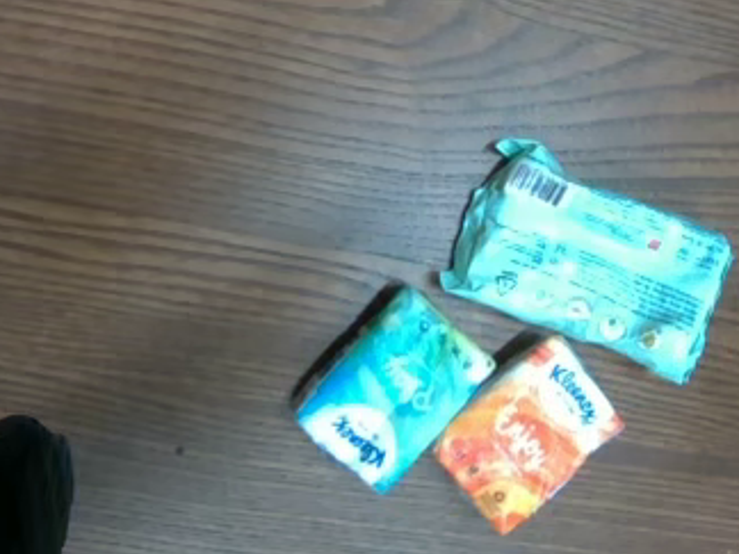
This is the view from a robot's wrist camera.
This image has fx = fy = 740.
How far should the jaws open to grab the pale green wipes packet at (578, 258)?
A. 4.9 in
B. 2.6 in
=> B
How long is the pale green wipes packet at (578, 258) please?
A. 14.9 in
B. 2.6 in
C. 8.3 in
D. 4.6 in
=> D
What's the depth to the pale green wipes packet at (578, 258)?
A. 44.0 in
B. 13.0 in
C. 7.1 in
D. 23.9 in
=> B
